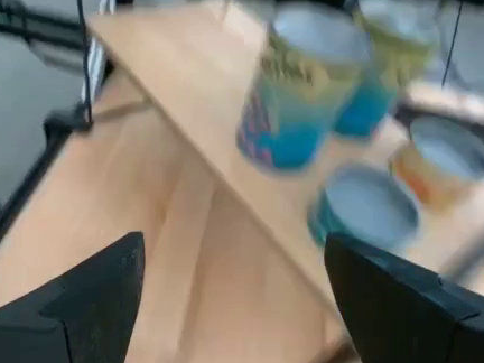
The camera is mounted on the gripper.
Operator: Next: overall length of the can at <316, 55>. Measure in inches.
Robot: 4 in
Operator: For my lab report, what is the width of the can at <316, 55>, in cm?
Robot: 6 cm
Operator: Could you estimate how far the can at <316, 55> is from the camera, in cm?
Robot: 21 cm
